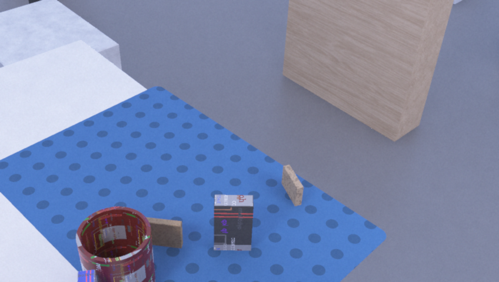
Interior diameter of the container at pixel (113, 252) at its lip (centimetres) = 7.5
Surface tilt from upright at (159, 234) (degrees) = 0
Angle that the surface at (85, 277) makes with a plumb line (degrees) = 90
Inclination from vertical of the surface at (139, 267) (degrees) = 0
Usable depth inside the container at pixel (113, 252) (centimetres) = 8.5
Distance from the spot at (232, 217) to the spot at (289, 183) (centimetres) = 14.1
